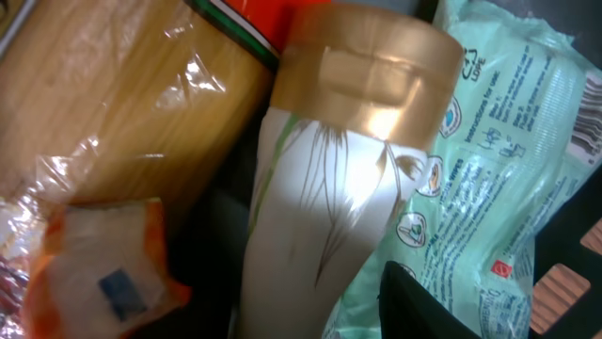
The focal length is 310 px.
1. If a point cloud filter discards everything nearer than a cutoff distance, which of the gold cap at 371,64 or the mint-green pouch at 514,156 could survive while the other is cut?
the mint-green pouch
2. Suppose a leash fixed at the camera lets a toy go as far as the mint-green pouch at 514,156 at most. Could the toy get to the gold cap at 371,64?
yes
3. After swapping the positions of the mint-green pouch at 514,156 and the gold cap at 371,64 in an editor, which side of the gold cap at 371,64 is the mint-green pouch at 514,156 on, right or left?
left
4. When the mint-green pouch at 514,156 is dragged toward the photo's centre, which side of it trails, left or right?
right
